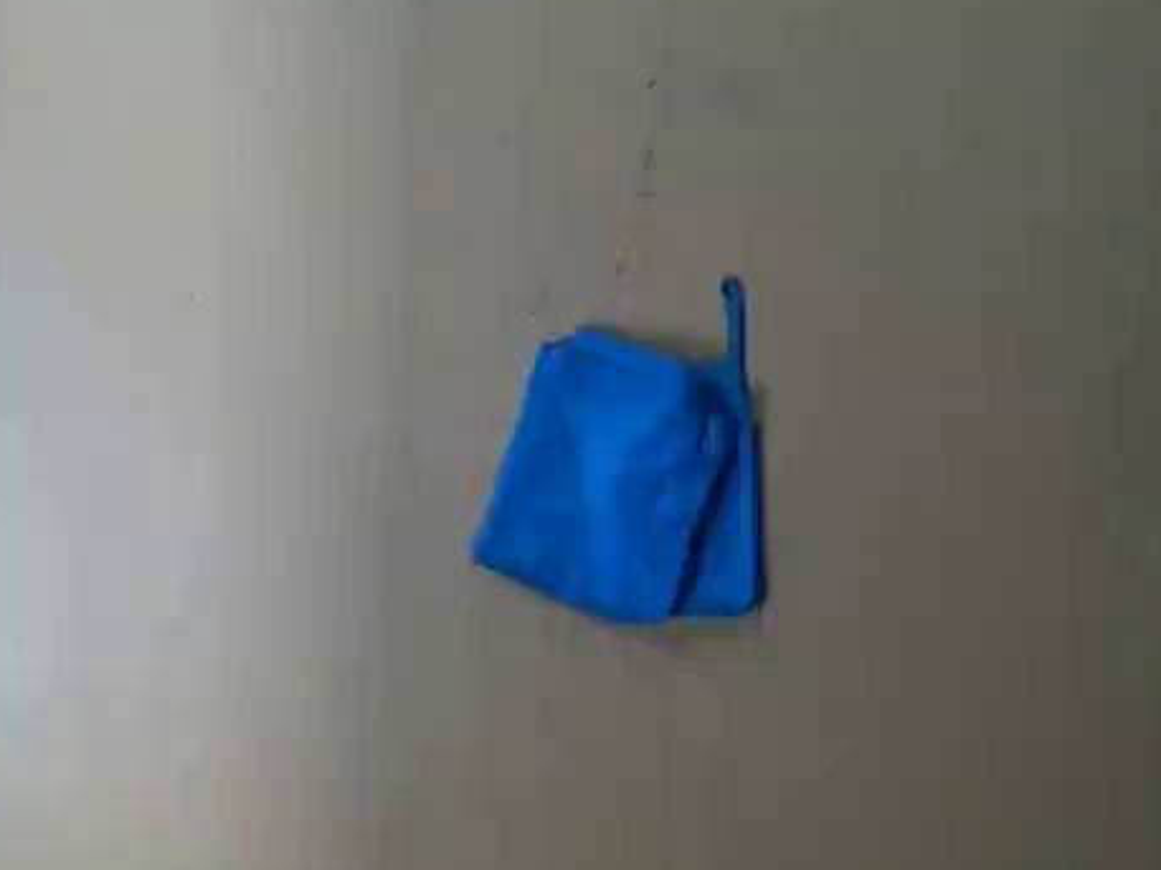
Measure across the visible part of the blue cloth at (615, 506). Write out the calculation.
Physical size ≈ 16.0 cm
Edges: (602, 334), (625, 619)
Apparent size = √((625 - 602)² + (619 - 334)²) = 286 px
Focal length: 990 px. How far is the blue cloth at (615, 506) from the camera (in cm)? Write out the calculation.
Depth = focal length × physical size / apparent size = 990 × 16.0 / 286 = 55.4 cm
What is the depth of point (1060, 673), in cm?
59.4
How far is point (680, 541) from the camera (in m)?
0.552
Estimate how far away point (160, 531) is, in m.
0.574
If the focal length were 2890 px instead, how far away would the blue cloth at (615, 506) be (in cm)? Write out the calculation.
Depth = focal length × physical size / apparent size = 2890 × 16.0 / 286 = 161.7 cm
